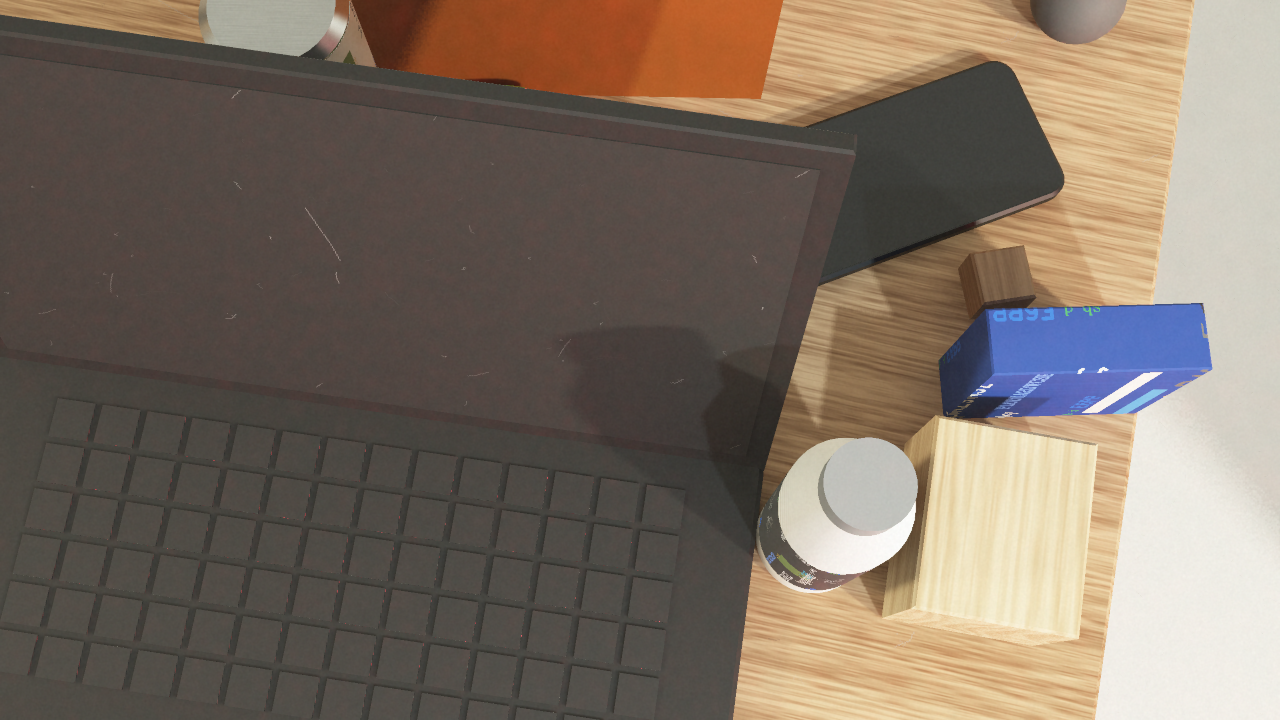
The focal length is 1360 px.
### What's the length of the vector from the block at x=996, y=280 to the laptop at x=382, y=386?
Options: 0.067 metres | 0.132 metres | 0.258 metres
0.258 metres

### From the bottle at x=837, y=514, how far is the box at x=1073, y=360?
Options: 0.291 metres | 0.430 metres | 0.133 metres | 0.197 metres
0.133 metres

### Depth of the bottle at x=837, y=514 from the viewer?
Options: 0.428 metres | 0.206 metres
0.428 metres

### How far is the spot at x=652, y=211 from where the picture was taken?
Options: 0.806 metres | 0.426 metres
0.426 metres

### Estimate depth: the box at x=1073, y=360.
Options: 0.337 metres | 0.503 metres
0.503 metres

